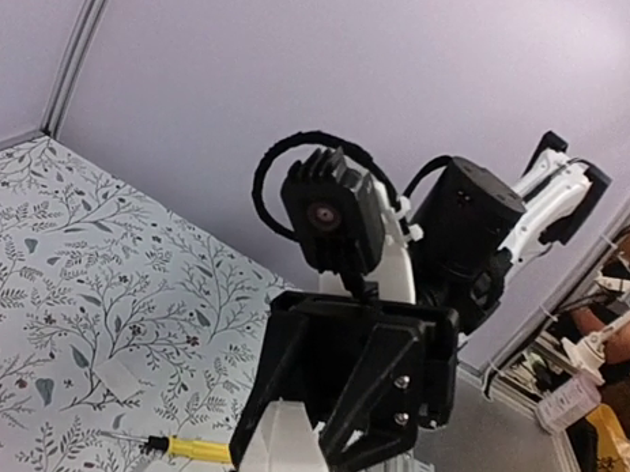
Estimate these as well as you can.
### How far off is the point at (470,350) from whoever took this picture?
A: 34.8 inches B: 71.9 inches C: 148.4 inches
A

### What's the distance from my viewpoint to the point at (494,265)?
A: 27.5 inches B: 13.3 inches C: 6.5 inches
B

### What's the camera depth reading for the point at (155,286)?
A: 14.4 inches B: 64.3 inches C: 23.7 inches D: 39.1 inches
C

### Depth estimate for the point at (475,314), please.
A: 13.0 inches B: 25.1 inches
A

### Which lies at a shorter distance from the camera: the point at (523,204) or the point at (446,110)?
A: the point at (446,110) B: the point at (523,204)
B

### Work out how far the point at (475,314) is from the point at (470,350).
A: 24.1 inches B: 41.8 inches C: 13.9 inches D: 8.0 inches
A

